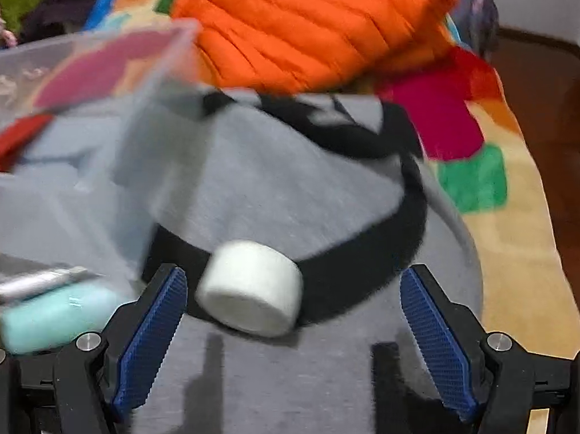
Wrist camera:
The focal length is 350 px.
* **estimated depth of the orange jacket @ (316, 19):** 43.4 centimeters
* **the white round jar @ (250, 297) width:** 4.1 centimeters
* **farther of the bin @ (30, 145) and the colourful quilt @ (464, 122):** the colourful quilt
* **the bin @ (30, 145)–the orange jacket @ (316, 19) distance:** 37.0 centimeters
